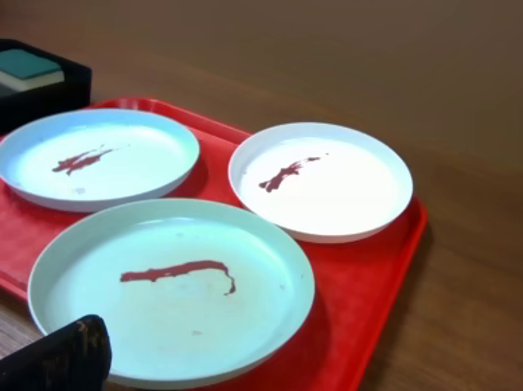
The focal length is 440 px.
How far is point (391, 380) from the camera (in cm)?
29.0
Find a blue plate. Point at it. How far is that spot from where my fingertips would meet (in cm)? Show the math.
Where the fingertips would meet: at (317, 338), depth ≈ 9.5 cm
Blue plate: at (171, 290), depth ≈ 30.7 cm
Ahead = object depth − fingertip depth = 30.7 − 9.5 = 21.2 cm
Right of the fingertips ≈ -10.3 cm
Down from the fingertips ≈ 4.4 cm
Distance = √(ahead² + right² + down²) = √(21.2² + (-10.3)² + 4.4²) = 24.0 cm
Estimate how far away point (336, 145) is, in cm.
50.8
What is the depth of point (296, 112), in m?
0.635
